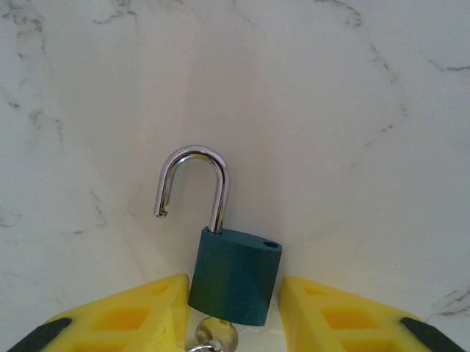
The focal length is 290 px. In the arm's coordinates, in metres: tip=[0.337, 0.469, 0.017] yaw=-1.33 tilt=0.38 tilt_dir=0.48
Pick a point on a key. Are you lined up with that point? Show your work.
Key: at (213, 334)
Going straight down, the gripper lands at: (236, 289)
Error right in the picture: about -0.008 m
Error up in the picture: about -0.016 m
Picture right, in the arm's axes = (cos(yaw), sin(yaw)) = (cos(-1.33), sin(-1.33)) = (0.238, -0.971)
Picture up, in the arm's axes = (-sin(yaw), cos(yaw)) = (0.971, 0.238)
Move = error right * picture right + error up * picture up = -0.008 * (0.238, -0.971) + (-0.016) * (0.971, 0.238) = (-0.017, 0.004) m
Goal = tip + move = (0.337, 0.469) + (-0.017, 0.004) = (0.320, 0.473) m
Length of the move = sqrt((-0.017)^2 + 0.004^2) = 0.017 m
Lined up (within 0.02 m)? 0.017 < 0.02, so yes
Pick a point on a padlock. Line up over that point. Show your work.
Padlock: at (235, 274)
Going straight down, the gripper lands at: (236, 289)
Error right in the picture: about 0.000 m
Error up in the picture: about 0.009 m
Picture right, in the arm's axes = (cos(yaw), sin(yaw)) = (cos(-1.33), sin(-1.33)) = (0.238, -0.971)
Picture up, in the arm's axes = (-sin(yaw), cos(yaw)) = (0.971, 0.238)
Move = error right * picture right + error up * picture up = 0.000 * (0.238, -0.971) + 0.009 * (0.971, 0.238) = (0.009, 0.002) m
Goal = tip + move = (0.337, 0.469) + (0.009, 0.002) = (0.346, 0.471) m
Length of the move = sqrt(0.009^2 + 0.002^2) = 0.009 m
Lined up already (within 0.02 m)? 0.009 < 0.02, so yes
